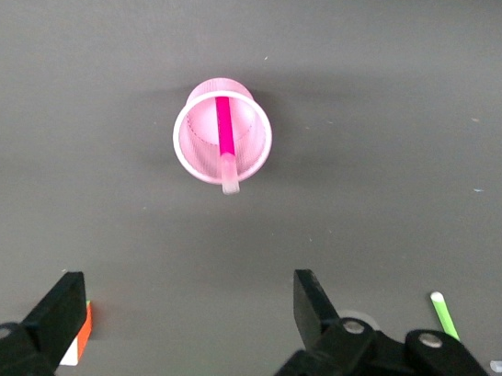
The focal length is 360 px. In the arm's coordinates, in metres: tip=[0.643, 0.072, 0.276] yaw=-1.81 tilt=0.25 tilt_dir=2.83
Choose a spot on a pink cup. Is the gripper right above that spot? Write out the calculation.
Pink cup: at (184, 153)
Spot straight below the gripper: (208, 136)
Error right in the picture ≈ -0.021 m
Error up in the picture ≈ 0.008 m, after correcting for the viewing angle (in raw pixels, the point is below the landing spot)
Picture right, in the arm's axes = (cos(yaw), sin(yaw)) = (cos(-1.81), sin(-1.81)) = (-0.237, -0.972)
Picture up, in the arm's axes = (-sin(yaw), cos(yaw)) = (0.972, -0.237)
Move = error right × picture right + error up × picture up = -0.021 × (-0.237, -0.972) + 0.008 × (0.972, -0.237) = (0.013, 0.019) m
Goal = tip + move = (0.643, 0.072) + (0.013, 0.019) = (0.656, 0.091) m
Length of the move = √(0.013² + 0.019²) = 0.023 m
Lined up (within 0.02 m)? 0.023 ≥ 0.02, so no
